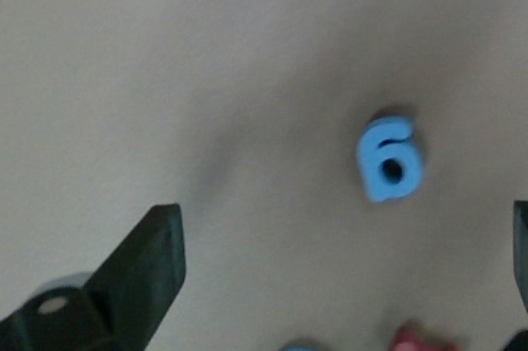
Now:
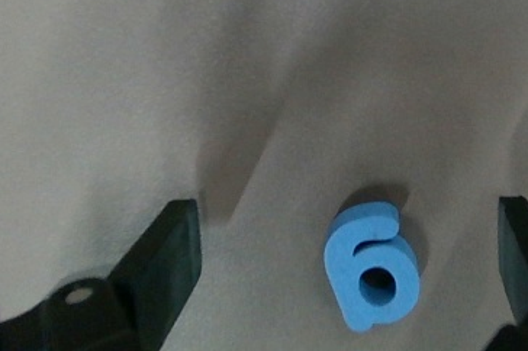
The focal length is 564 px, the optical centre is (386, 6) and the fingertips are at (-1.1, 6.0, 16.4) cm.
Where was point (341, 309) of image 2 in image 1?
[365, 186]
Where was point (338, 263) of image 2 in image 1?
[366, 153]
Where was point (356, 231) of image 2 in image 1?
[380, 132]
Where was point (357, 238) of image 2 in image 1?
[381, 137]
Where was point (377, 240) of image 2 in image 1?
[395, 139]
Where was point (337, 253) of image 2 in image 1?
[365, 147]
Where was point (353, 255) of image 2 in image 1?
[377, 149]
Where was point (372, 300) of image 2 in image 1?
[387, 181]
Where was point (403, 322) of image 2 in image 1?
[408, 197]
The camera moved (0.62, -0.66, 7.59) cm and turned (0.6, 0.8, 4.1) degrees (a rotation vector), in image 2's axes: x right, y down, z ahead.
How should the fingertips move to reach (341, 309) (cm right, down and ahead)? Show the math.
Match in image 1: (365, 186)
Lens distortion: small
Corrected for the turn = (365, 186) rotated by (-0.6, -0.8, -4.1) degrees = (370, 194)
Disparity in y = 194 − 309 = -115 px
Pixels from centre = 194 − 6 = 188 px
Depth = (focal length × move down − pixels from centre × move ahead) ÷ disparity = (564 × (-0.66) − 188 × 7.59) ÷ (-115) = (-372.24 − 1426.92) ÷ (-115) = -1799.16 ÷ (-115) = 15.6 cm
Right of the camera = (x − centre x) × depth ÷ focal length = (341 − 386) × 15.6 ÷ 564 = -1.2 cm
Down from the camera = (y − centre y) × depth ÷ focal length = (309 − 6) × 15.6 ÷ 564 = 8.4 cm
From the fingertips = (right, down, depth) − fingertips = (-1.2, 8.4, 15.6) − (-1.1, 6.0, 16.4) = (-0.1, 2.4, -0.8) cm
Is that point where the fingertips would close? no
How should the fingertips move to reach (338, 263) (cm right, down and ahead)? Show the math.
Match in image 1: (366, 153)
Lens distortion: small
Corrected for the turn = (366, 153) rotated by (-0.6, -0.8, -4.1) degrees = (369, 161)
Disparity in y = 161 − 263 = -102 px
Pixels from centre = 161 − 6 = 155 px
Depth = (focal length × move down − pixels from centre × move ahead) ÷ disparity = (564 × (-0.66) − 155 × 7.59) ÷ (-102) = (-372.24 − 1176.45) ÷ (-102) = -1548.69 ÷ (-102) = 15.2 cm
Right of the camera = (x − centre x) × depth ÷ focal length = (338 − 386) × 15.2 ÷ 564 = -1.3 cm
Down from the camera = (y − centre y) × depth ÷ focal length = (263 − 6) × 15.2 ÷ 564 = 6.9 cm
From the fingertips = (right, down, depth) − fingertips = (-1.3, 6.9, 15.2) − (-1.1, 6.0, 16.4) = (-0.2, 0.9, -1.2) cm
Is that point where the fingertips would close? yes
